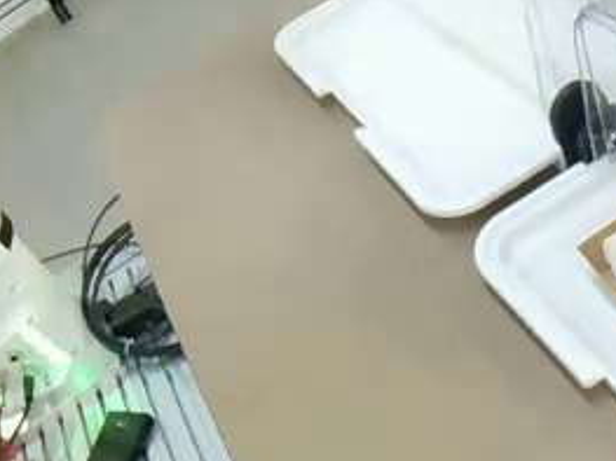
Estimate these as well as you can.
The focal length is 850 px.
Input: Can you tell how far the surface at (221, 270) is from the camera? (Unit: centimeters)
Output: 80.5 cm
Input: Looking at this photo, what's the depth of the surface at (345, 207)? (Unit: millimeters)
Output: 794 mm
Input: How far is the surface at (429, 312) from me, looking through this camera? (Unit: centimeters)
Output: 66.4 cm
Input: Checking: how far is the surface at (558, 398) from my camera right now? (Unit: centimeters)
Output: 56.2 cm
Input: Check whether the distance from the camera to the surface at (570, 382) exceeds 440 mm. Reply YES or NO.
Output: YES
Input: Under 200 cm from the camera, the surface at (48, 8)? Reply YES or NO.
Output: NO
